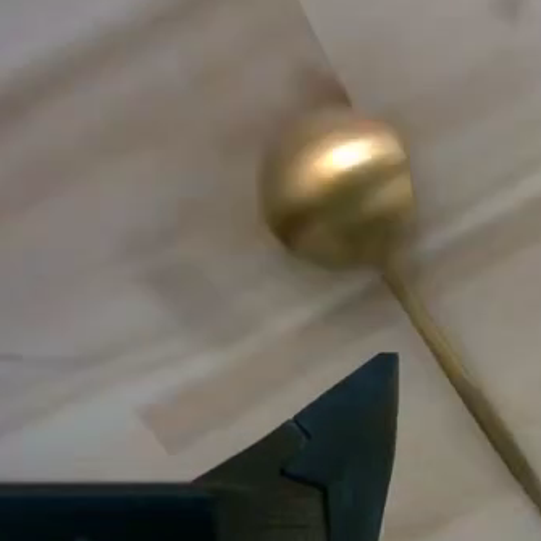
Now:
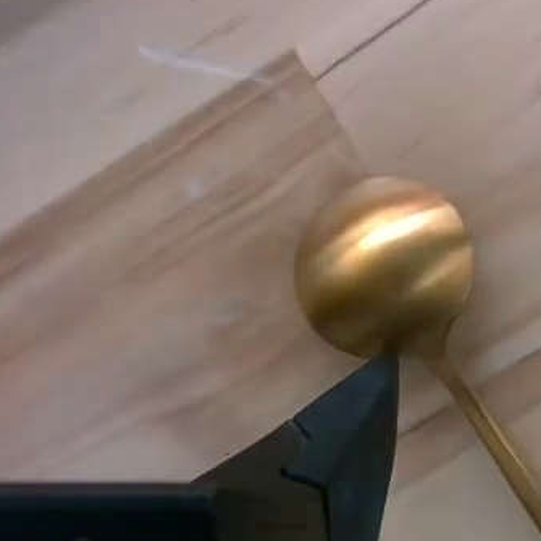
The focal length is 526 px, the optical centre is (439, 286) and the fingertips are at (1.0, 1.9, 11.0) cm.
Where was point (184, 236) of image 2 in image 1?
[161, 117]
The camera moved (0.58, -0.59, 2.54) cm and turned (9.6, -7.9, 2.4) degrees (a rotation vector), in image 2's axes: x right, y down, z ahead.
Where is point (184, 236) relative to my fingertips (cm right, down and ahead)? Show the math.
In image 1: (161, 117)
Lens distortion: small
Without the rotation = (161, 117) rotated by (-9.6, 7.9, -2.4) degrees = (252, 226)
Parallax in x = 252 − 184 = 68 px
Pixels from centre = 252 − 439 = -187 px
Depth = (focal length × move right − pixels from centre × move ahead) ÷ parallax = (526 × 0.58 − (-187) × 2.54) ÷ 68 = (305.08 − (-474.98)) ÷ 68 = 780.06 ÷ 68 = 11.5 cm
Right of the camera = (x − centre x) × depth ÷ focal length = (184 − 439) × 11.5 ÷ 526 = -5.6 cm
Down from the camera = (y − centre y) × depth ÷ focal length = (236 − 286) × 11.5 ÷ 526 = -1.1 cm
Offset = (right, down, depth) − fingertips = (-5.6, -1.1, 11.5) − (1.0, 1.9, 11.0) = (-6.6, -3.0, 0.5) cm
Would the fingertips close on that exact spot? no
